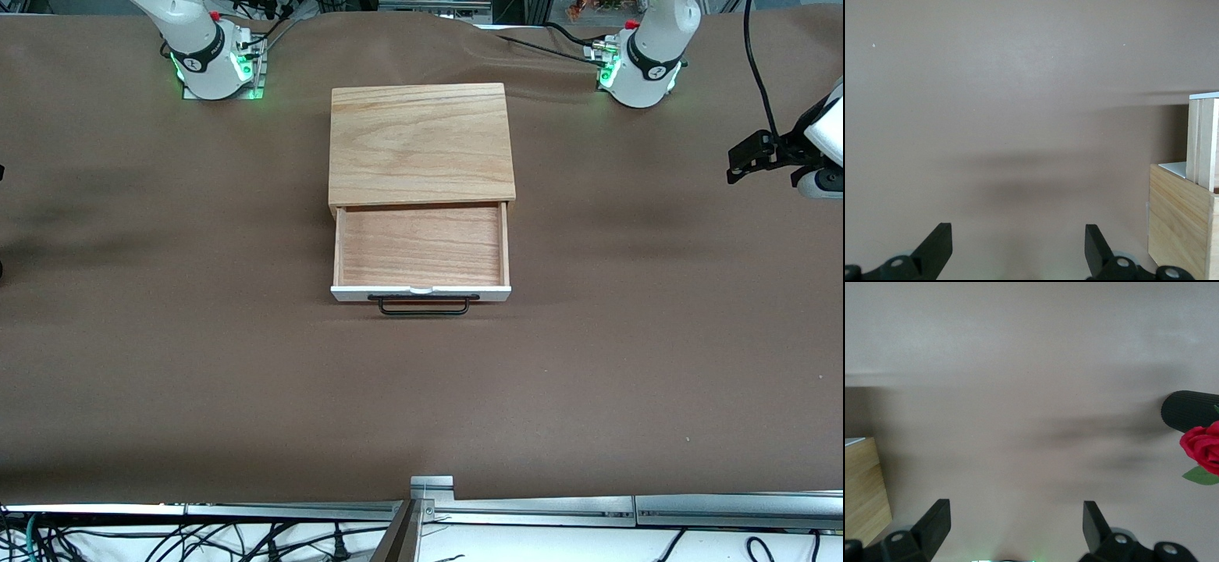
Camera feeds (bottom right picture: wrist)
### Left/right offset of the red rose at pixel [1202, 446] with respect to the end effector? Use a full sentence.
Compared with the fingertips, the red rose at pixel [1202, 446] sits off to the side by 18.3 cm to the right.

### Straight-line distance, gripper fingertips to the black ribbed cylinder at pixel [1190, 411]? Use a full sentence.
The distance separating the black ribbed cylinder at pixel [1190, 411] from the fingertips is 43.5 cm.

### For alignment with the red rose at pixel [1202, 446], how much vertical motion in the tool frame does the gripper need? Use a full sentence.
In the tool frame, the up-or-down offset from the tool line to the red rose at pixel [1202, 446] is 2.9 cm up.

### Ignoring left-right and up-down, how far ahead of the fingers along the gripper's axis is the red rose at pixel [1202, 446]? Use a full sentence.
Counting only the direction the gripper points, the red rose at pixel [1202, 446] is ahead of the jaw tips by 6.5 cm.

